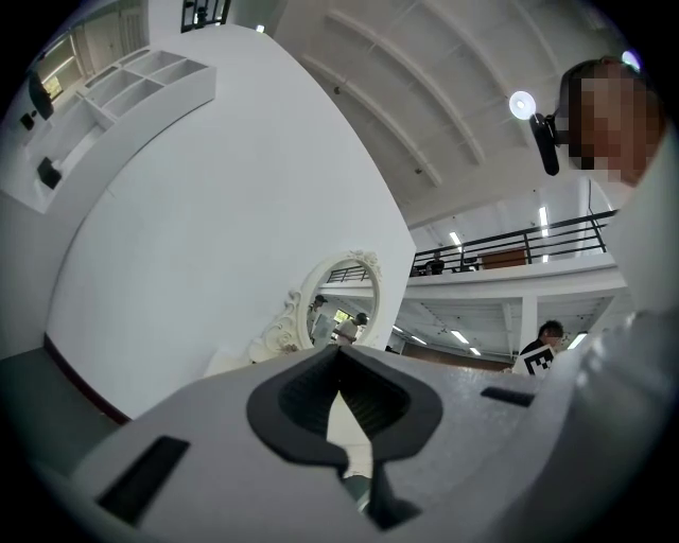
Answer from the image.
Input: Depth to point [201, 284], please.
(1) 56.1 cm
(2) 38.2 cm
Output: 1
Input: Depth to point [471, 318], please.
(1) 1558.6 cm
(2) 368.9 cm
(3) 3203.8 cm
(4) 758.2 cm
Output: 2
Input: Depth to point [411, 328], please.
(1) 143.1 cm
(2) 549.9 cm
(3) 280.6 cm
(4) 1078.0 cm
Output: 2
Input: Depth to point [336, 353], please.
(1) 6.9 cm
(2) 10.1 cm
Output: 2
